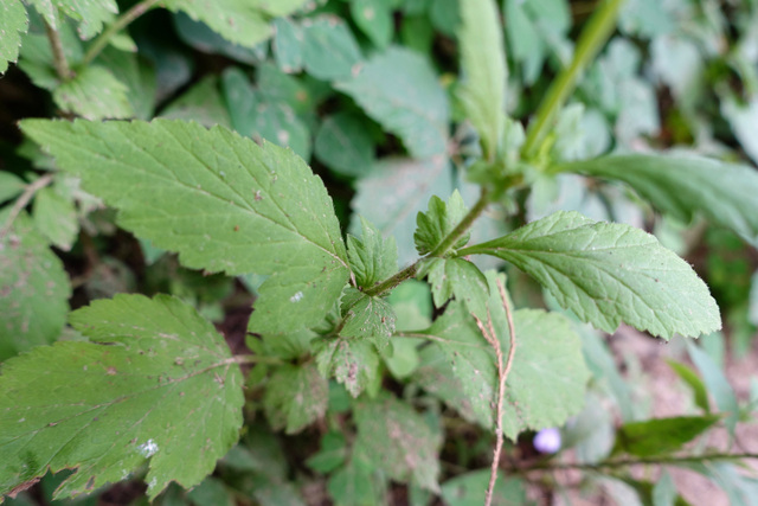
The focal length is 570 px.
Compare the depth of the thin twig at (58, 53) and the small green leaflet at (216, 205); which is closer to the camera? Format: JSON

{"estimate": "small green leaflet"}

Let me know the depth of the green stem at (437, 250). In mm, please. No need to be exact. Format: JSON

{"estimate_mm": 140}

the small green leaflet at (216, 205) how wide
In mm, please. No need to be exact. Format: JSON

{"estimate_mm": 31}

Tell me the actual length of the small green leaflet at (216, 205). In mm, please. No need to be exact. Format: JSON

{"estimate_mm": 80}

